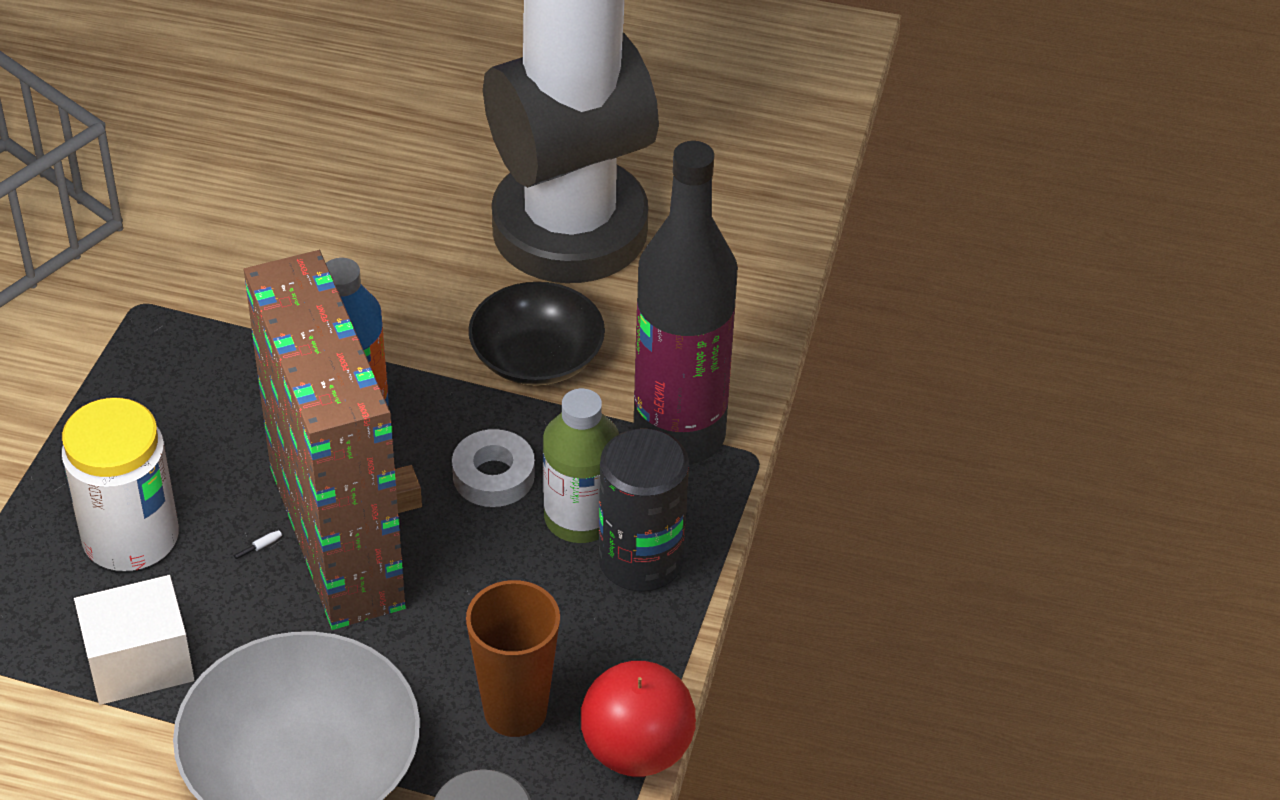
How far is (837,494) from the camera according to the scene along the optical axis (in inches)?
111.57

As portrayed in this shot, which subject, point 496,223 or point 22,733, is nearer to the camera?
point 22,733

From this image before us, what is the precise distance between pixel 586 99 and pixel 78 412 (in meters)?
0.48

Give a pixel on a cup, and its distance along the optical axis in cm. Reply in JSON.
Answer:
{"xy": [518, 673], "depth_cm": 173.4}

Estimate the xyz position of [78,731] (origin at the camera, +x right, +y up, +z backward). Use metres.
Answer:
(-0.410, -0.242, -1.800)

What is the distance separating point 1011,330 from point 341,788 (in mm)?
1465

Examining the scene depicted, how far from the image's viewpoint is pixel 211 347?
2062 millimetres

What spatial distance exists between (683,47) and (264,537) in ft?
2.29

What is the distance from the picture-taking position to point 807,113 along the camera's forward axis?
2.28 meters

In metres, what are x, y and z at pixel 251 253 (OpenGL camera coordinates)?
(-0.338, 0.127, -2.140)

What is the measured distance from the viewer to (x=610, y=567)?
1888mm

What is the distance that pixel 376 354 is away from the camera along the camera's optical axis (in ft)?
6.42

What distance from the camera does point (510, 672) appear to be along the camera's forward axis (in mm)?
1732

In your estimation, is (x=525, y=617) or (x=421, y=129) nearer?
(x=525, y=617)

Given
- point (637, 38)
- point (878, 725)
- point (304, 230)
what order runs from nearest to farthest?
point (304, 230)
point (637, 38)
point (878, 725)

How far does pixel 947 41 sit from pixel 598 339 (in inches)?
58.68

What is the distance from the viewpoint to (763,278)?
213.4 centimetres

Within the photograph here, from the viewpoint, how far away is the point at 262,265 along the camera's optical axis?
180.9 cm
